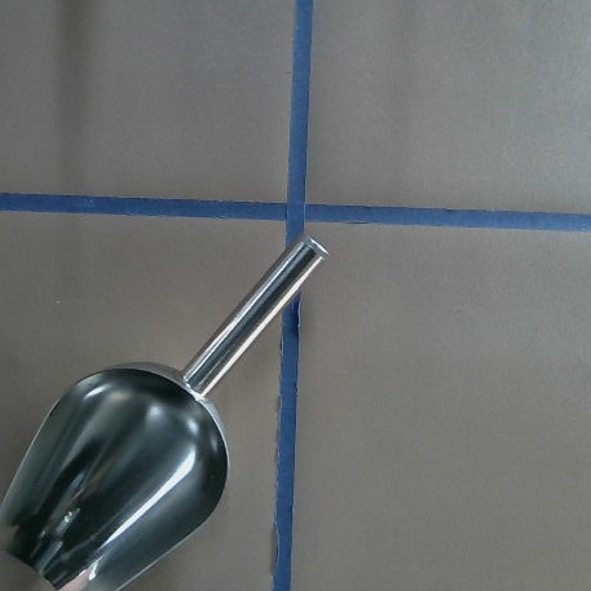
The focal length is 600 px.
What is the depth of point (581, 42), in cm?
35.4
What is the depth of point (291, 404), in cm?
35.0
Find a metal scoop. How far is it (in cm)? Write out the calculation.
Position in the image: (127, 481)
Opposite edges: (38, 572), (316, 241)
Apparent size = √((316 - 38)² + (572 - 241)²) = 432 px
Actual size ≈ 22.9 cm
Distance from the camera = focal length × actual size / apparent size = 600 × 22.9 / 432 = 31.8 cm
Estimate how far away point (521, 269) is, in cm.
35.2
